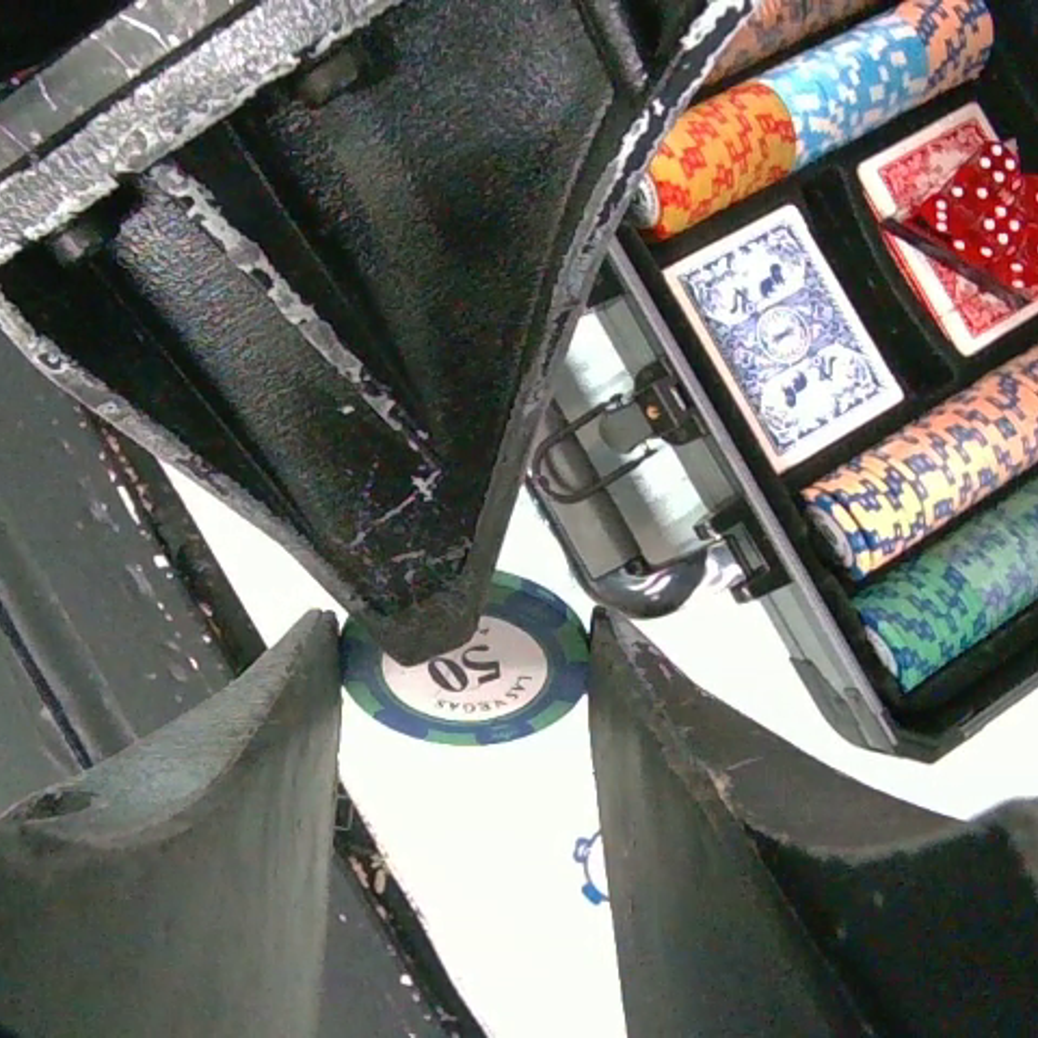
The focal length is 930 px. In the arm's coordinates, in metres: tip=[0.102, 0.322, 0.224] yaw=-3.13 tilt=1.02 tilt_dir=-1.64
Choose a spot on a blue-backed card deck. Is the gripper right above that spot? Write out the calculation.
Blue-backed card deck: at (757, 293)
Where the gripper would land: (467, 629)
Offset right in the image ≈ 0.138 m
Offset up in the image ≈ 0.134 m
Image right, in the arm's axes = (cos(yaw), sin(yaw)) = (cos(-3.13), sin(-3.13)) = (-1.000, -0.012)
Image up, in the arm's axes = (-sin(yaw), cos(yaw)) = (0.012, -1.000)
Move = offset right * image right + offset up * image up = 0.138 * (-1.000, -0.012) + 0.134 * (0.012, -1.000) = (-0.136, -0.136) m
Target = tip + move = (0.102, 0.322) + (-0.136, -0.136) = (-0.034, 0.186) m
Distance to move = sqrt((-0.136)^2 + (-0.136)^2) = 0.192 m
Lined up (within 0.02 m)? 0.192 >= 0.02, so no
